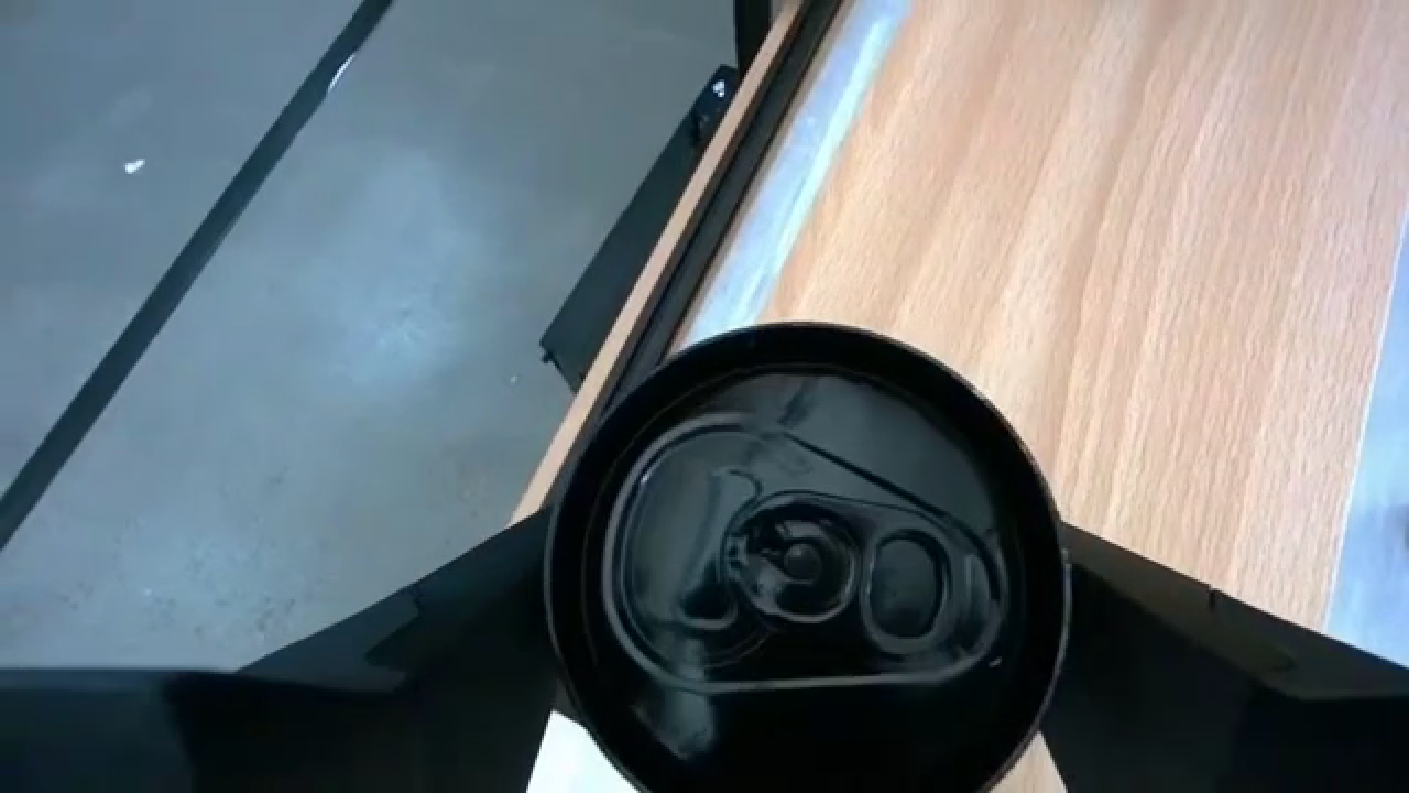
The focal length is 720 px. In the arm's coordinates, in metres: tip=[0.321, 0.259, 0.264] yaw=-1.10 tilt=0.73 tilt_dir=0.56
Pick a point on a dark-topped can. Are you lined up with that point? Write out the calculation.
Dark-topped can: at (804, 560)
Spot straight below the gripper: (776, 527)
Gap right in the image ≈ 0.003 m
Gap up in the image ≈ -0.010 m
Image right, in the arm's axes = (cos(yaw), sin(yaw)) = (cos(-1.10), sin(-1.10)) = (0.454, -0.891)
Image up, in the arm's axes = (-sin(yaw), cos(yaw)) = (0.891, 0.454)
Move = gap right × image right + gap up × image up = 0.003 × (0.454, -0.891) + (-0.010) × (0.891, 0.454) = (-0.008, -0.007) m
Goal = tip + move = (0.321, 0.259) + (-0.008, -0.007) = (0.313, 0.252) m
Length of the move = √((-0.008)² + (-0.007)²) = 0.011 m
Lined up (within 0.02 m)? 0.011 < 0.02, so yes
